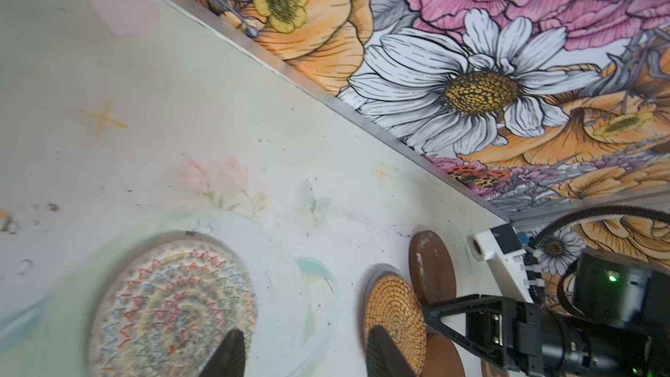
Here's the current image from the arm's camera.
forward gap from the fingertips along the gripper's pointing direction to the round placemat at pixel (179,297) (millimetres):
83
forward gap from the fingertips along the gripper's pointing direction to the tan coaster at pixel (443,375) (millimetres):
160
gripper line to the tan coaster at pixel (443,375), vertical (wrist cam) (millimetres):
down by 278
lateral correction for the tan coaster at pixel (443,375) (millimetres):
right by 169
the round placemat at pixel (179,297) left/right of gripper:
left
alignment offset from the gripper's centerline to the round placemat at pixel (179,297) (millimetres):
left by 84, down by 68
